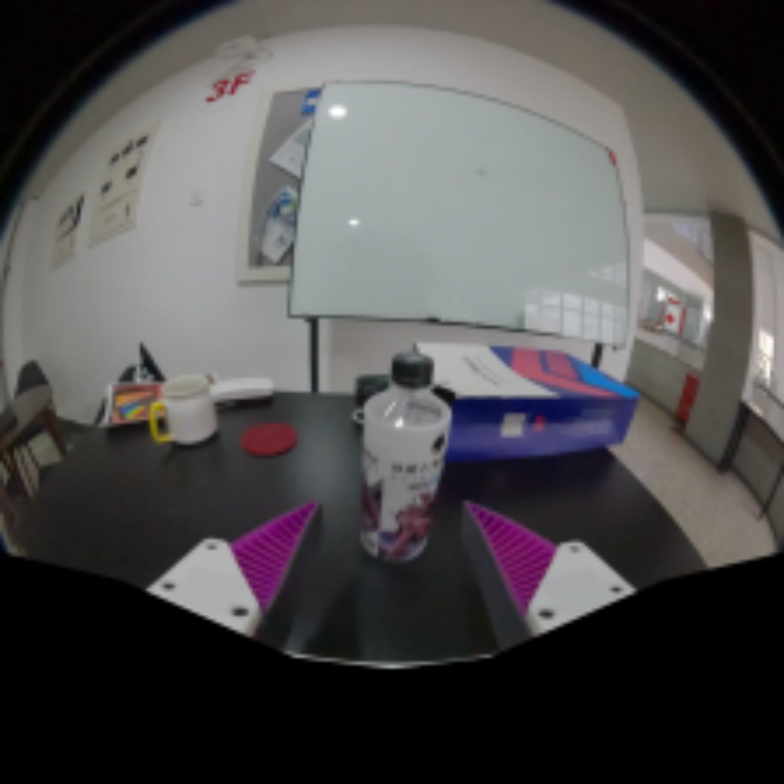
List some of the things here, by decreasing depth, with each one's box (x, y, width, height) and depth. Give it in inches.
- glass whiteboard: [290, 84, 340, 262]; 30.1 in
- black object: [140, 343, 28, 39]; 27.5 in
- black object: [354, 374, 34, 32]; 20.5 in
- red round coaster: [242, 424, 56, 31]; 17.0 in
- blue cardboard box: [416, 343, 221, 119]; 15.9 in
- white mug: [150, 374, 67, 70]; 14.4 in
- black object: [392, 350, 42, 38]; 8.3 in
- clear plastic bottle: [360, 354, 92, 206]; 8.2 in
- black object: [21, 392, 683, 270]; 6.8 in

